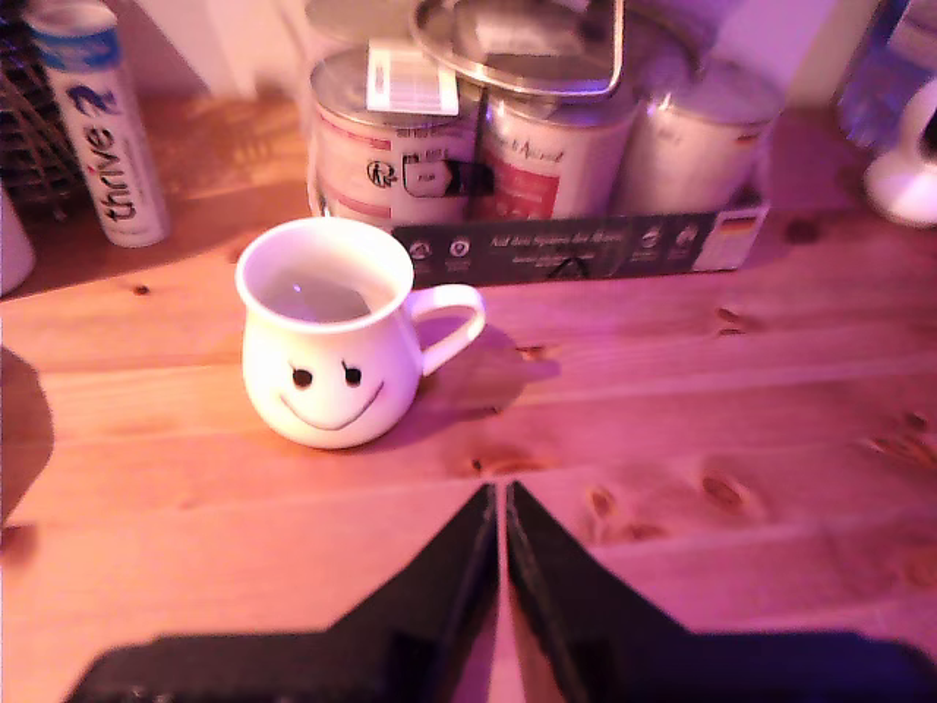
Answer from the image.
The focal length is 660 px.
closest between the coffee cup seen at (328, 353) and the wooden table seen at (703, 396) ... the coffee cup
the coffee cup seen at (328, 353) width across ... 0.11 metres
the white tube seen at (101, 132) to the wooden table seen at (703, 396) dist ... 0.38 metres
